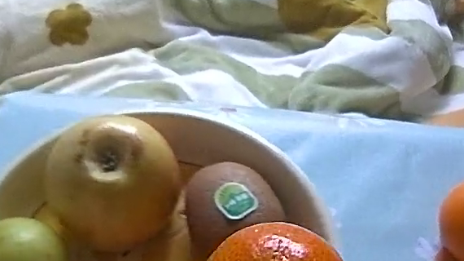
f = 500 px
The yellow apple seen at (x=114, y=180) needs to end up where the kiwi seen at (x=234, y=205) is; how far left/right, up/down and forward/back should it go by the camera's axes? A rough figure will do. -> right 6 cm, down 1 cm and forward 2 cm
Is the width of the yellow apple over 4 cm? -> yes
